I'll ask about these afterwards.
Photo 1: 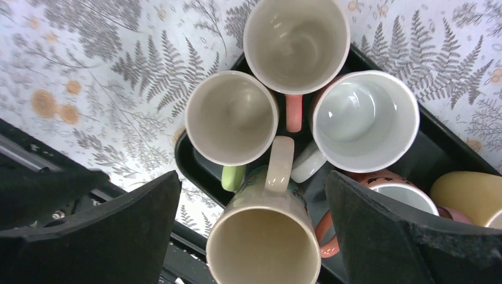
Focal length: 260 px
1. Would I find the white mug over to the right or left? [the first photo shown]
right
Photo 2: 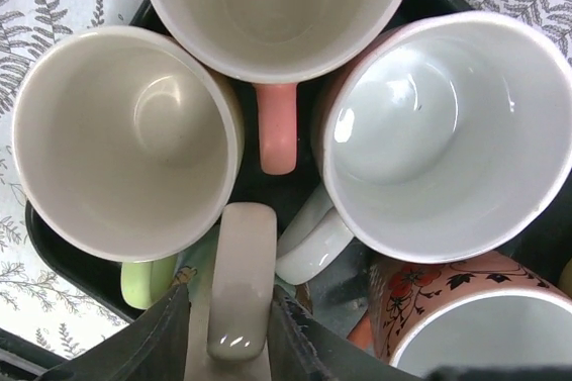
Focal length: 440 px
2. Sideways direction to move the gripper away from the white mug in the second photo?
right
